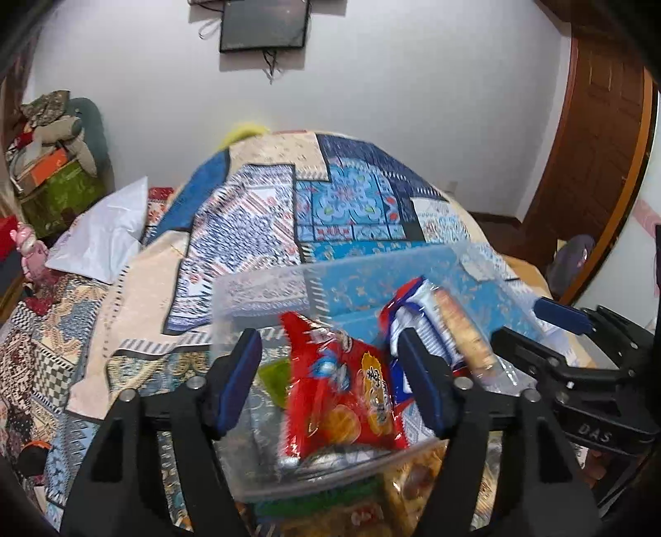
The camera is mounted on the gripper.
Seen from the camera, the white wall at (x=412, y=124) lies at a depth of 120.5 cm.
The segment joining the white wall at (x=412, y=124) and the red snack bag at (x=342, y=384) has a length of 144.4 cm.
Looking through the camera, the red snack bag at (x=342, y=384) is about 13.7 cm away.
